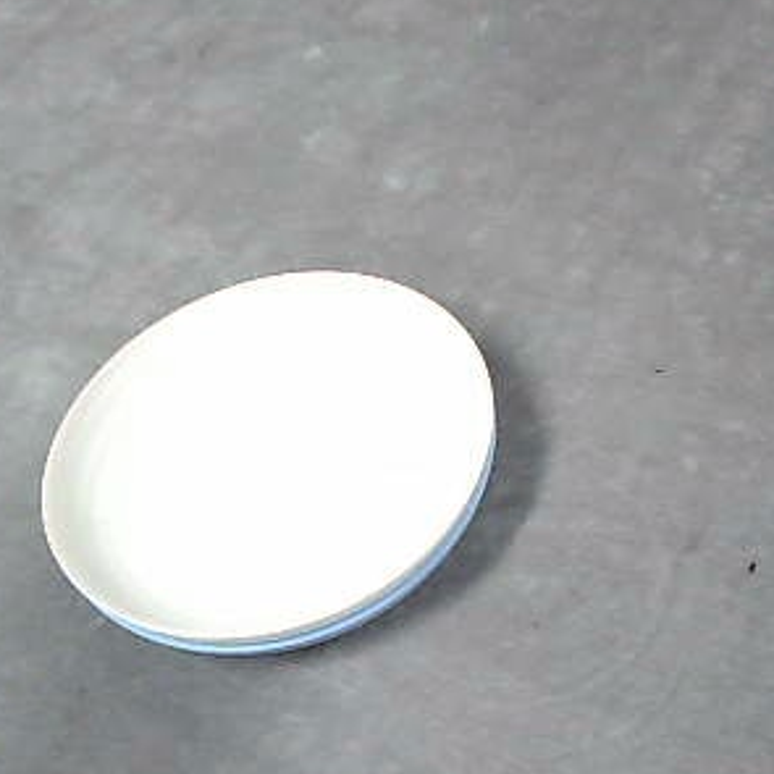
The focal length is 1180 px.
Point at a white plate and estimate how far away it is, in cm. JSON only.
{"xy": [263, 473], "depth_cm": 52.6}
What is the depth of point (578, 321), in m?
0.55
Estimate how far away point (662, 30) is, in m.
0.65
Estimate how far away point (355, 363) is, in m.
0.54
